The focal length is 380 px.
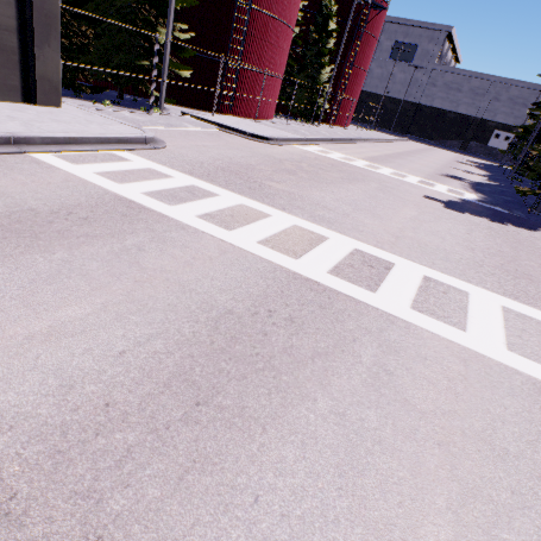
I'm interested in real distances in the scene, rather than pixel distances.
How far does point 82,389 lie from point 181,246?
3325mm

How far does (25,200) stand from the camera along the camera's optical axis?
606 centimetres

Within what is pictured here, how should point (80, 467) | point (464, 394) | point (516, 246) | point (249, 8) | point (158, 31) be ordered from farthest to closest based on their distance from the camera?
point (249, 8)
point (158, 31)
point (516, 246)
point (464, 394)
point (80, 467)

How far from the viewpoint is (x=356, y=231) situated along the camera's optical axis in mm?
9278

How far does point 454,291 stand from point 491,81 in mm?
71194

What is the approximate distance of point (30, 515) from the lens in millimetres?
2017

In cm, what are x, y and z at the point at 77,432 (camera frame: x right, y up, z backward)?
(-142, -119, -259)

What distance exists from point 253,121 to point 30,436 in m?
27.0

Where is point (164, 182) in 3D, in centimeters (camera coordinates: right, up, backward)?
(-252, 203, -899)

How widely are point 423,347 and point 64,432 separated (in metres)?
4.31

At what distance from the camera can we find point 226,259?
5980 mm

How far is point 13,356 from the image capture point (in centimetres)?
306

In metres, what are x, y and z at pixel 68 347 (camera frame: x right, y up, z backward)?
(-1.88, -0.72, -3.33)

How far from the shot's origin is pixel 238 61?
25040 mm

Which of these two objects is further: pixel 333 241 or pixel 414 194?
pixel 414 194

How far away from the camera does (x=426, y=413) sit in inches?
153

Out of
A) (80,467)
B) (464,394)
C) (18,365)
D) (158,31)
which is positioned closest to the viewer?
(80,467)

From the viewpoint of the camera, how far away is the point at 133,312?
161 inches

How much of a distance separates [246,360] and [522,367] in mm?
3892

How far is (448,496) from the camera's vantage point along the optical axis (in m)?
3.01

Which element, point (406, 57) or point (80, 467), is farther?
point (406, 57)

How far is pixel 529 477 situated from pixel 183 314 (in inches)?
145

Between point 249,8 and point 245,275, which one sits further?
point 249,8
